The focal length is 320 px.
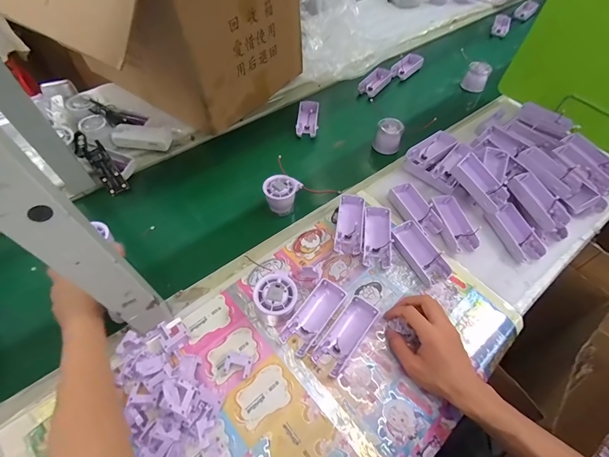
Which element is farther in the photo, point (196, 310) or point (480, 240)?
point (480, 240)

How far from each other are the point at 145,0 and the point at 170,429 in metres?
0.607

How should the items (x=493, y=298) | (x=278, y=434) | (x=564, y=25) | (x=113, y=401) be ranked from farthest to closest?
(x=564, y=25)
(x=493, y=298)
(x=278, y=434)
(x=113, y=401)

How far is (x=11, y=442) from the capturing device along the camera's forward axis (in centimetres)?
36.2

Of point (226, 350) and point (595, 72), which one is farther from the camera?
point (595, 72)

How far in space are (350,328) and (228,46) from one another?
537mm

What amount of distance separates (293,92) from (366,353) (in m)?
0.658

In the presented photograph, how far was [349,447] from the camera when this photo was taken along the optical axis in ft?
1.228

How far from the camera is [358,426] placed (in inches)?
15.25

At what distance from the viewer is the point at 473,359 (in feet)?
1.443

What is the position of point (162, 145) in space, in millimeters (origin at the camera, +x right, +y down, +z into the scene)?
(-287, -168, 642)

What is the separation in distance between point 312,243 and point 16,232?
1.225 ft

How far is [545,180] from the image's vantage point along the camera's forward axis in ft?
1.776

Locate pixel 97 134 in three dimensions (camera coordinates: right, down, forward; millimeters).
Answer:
(-411, -186, 627)

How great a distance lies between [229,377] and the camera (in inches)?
16.27

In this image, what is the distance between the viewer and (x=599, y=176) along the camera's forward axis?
553 millimetres

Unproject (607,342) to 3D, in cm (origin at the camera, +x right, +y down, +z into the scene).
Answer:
(73.7, 27.9, 77.0)

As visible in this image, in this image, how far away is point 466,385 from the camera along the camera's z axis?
37.8 cm

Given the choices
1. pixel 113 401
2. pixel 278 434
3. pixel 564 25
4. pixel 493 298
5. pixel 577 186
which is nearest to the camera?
pixel 113 401

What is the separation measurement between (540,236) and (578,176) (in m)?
0.130

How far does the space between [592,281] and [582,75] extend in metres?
0.455

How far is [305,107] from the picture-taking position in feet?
2.431
